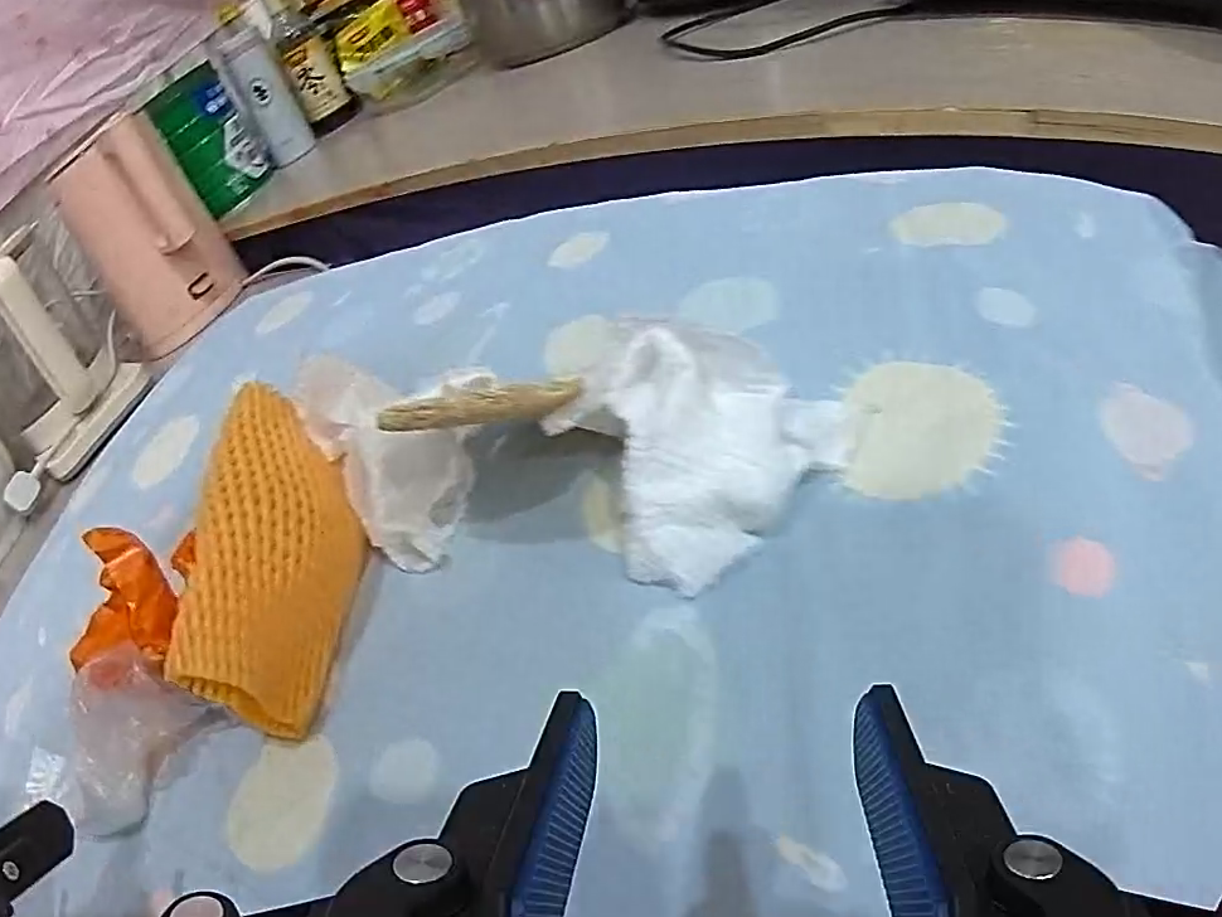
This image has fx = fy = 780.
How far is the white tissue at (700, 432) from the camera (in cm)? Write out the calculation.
Physical size: about 7.4 cm
Opposite edges: (622, 545), (759, 349)
Size in pixels = sqrt((759 - 622)^2 + (545 - 349)^2) = 239 px
Distance from the camera = focal length * physical size / size in pixels = 780 * 7.4 / 239 = 24.2 cm
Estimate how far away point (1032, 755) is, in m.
0.18
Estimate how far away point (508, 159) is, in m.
0.50
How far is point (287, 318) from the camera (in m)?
0.48
